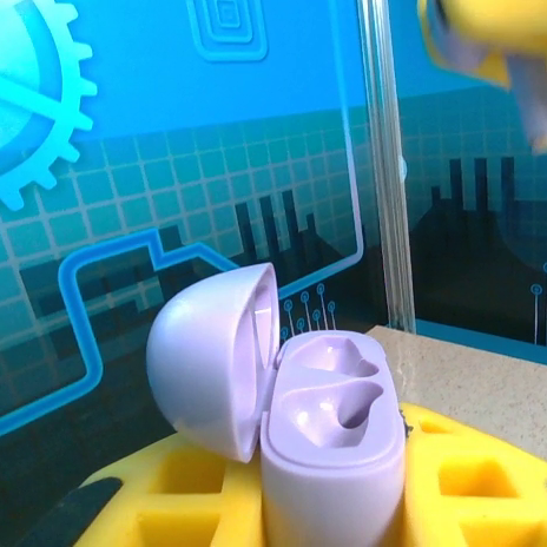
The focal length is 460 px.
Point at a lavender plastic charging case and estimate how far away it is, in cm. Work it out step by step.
Location: (316, 400)
Edges: (193, 284), (391, 527)
Size in pixels = sqrt((391 - 193)^2 + (527 - 284)^2) = 313 px
Actual size: about 4.6 cm
Depth = focal length * actual size / size in pixels = 460 * 4.6 / 313 = 6.8 cm
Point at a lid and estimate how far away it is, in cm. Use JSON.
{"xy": [213, 341], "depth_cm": 6.3}
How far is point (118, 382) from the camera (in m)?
0.523
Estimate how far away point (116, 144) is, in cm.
49.7
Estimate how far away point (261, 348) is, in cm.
8.1
